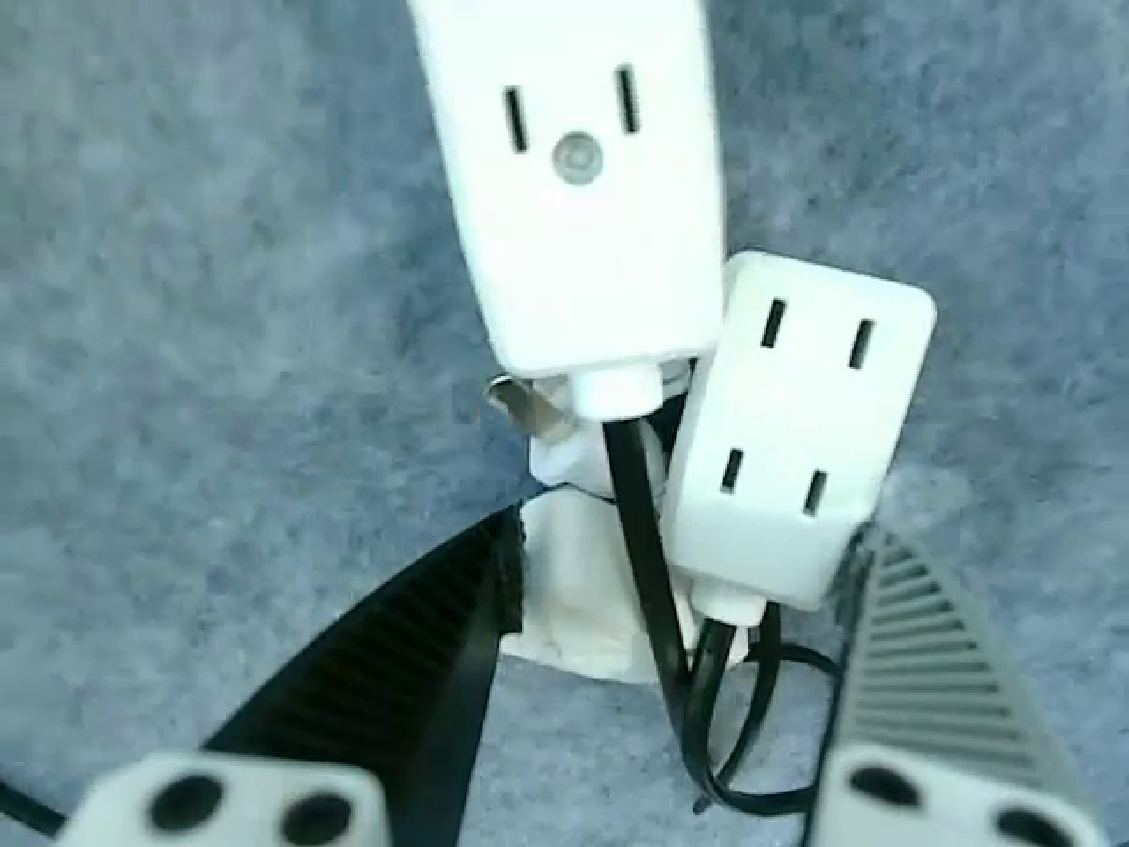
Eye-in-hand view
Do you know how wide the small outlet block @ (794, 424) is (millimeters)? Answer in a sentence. The small outlet block @ (794, 424) is roughly 30mm across.
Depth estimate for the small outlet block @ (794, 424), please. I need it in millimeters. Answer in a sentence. The estimated depth of the small outlet block @ (794, 424) from the camera is 117mm.
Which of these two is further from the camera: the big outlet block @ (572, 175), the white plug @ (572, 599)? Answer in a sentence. Between the white plug @ (572, 599) and the big outlet block @ (572, 175), the one that lies farther from the camera is the white plug.
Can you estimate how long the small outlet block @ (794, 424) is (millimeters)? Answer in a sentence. Judging from the image, the small outlet block @ (794, 424) is about 50mm long.
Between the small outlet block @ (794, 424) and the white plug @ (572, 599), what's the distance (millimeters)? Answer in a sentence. From the small outlet block @ (794, 424) to the white plug @ (572, 599) it is 45mm.
